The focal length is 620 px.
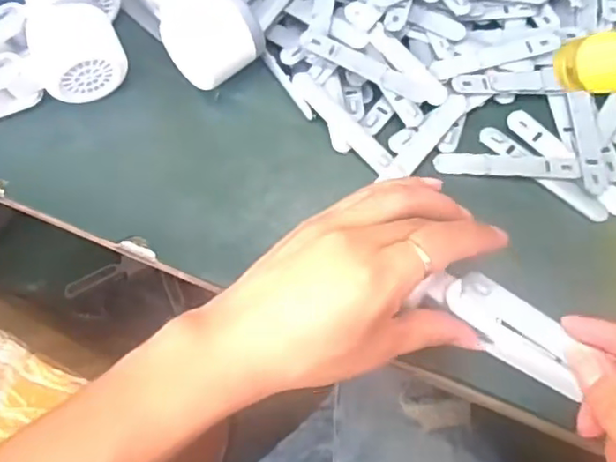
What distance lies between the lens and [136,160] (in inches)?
16.91

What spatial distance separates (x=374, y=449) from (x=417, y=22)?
31.0cm

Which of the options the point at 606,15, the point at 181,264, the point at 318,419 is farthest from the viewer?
the point at 318,419

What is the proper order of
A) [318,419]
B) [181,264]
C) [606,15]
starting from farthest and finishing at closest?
[318,419] → [606,15] → [181,264]

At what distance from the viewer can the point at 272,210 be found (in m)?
0.416

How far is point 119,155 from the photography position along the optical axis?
430mm

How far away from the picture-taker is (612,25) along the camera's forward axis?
1.481ft

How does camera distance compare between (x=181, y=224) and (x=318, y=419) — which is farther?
(x=318, y=419)

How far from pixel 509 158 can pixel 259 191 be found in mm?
173

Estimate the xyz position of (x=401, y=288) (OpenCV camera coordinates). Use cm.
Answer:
(4.4, 2.6, 30.0)

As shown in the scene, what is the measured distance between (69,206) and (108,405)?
0.167 metres

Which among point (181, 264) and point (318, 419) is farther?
point (318, 419)

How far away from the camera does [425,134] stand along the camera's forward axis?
0.427 meters

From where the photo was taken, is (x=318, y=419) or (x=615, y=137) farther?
(x=318, y=419)

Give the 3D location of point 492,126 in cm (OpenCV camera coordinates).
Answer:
(12.8, -7.5, 43.6)

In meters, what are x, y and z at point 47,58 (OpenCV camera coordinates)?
(-0.178, -0.118, 0.404)

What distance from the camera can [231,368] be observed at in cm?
31.1

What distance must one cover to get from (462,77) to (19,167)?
320 millimetres

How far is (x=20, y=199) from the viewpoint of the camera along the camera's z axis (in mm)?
422

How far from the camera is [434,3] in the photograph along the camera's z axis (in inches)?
17.32

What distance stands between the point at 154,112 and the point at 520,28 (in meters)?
0.278

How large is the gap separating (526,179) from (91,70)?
30.7cm

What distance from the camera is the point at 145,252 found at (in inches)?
16.13
